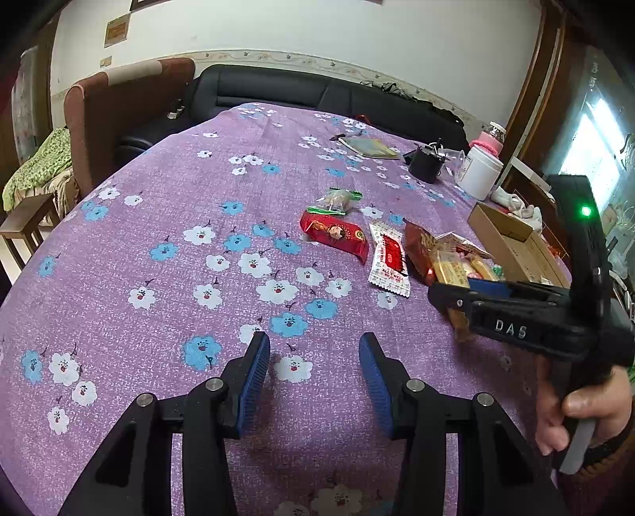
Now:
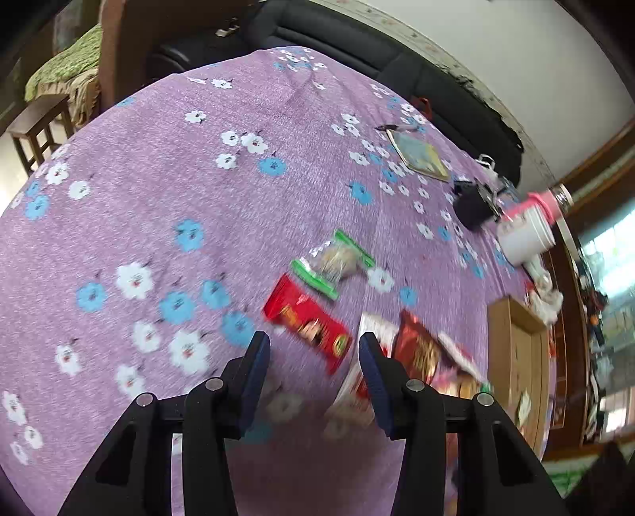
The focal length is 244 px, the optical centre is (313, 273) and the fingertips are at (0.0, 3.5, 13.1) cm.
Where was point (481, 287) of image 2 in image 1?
[455, 211]
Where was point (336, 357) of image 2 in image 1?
[360, 240]
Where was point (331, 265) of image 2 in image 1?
[335, 202]
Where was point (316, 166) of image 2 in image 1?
[299, 164]
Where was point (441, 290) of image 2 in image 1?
[421, 214]
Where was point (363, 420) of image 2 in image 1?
[403, 288]
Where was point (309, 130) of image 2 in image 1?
[285, 149]
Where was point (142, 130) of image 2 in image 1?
[168, 166]
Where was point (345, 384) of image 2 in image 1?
[374, 257]
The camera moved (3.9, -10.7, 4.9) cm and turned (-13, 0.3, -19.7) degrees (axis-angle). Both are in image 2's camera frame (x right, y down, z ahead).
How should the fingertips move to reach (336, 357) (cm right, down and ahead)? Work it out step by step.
In image 1: (360, 240)
Lens distortion: small
With the camera's turn undone = (360, 240) rotated by (13, -0.3, 19.7) degrees = (380, 201)
Parallax in y = 201 - 357 = -156 px
Pixels from centre = 201 - 273 = -72 px
Depth = (focal length × move down - pixels from centre × move ahead) / parallax = (244 × (-10.7) - (-72) × 4.9) / (-156) = (-2610.8 - (-352.8)) / (-156) = -2258 / (-156) = 14.5 cm
Right of the camera ≈ 1.4 cm
Down from the camera ≈ 5.2 cm
From the fingertips = (right, down, depth) - fingertips = (1.4, 5.2, 14.5) - (0.0, 3.5, 13.1) = (1.4, 1.7, 1.4) cm
Between the fingers? no
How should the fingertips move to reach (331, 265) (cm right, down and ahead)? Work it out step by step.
In image 1: (335, 202)
Lens distortion: small
With the camera's turn undone = (335, 202) rotated by (13, -0.3, 19.7) degrees = (371, 151)
Parallax in y = 151 - 265 = -114 px
Pixels from centre = 151 - 273 = -122 px
Depth = (focal length × move down - pixels from centre × move ahead) / parallax = (244 × (-10.7) - (-122) × 4.9) / (-114) = (-2610.8 - (-597.8)) / (-114) = -2013 / (-114) = 17.7 cm
Right of the camera = (x - centre x) × depth / focal length = (331 - 313) × 17.7 / 244 = 1.3 cm
Down from the camera = (y - centre y) × depth / focal length = (265 - 273) × 17.7 / 244 = -0.6 cm
From the fingertips = (right, down, depth) - fingertips = (1.3, -0.6, 17.7) - (0.0, 3.5, 13.1) = (1.3, -4.1, 4.6) cm
Between the fingers? no
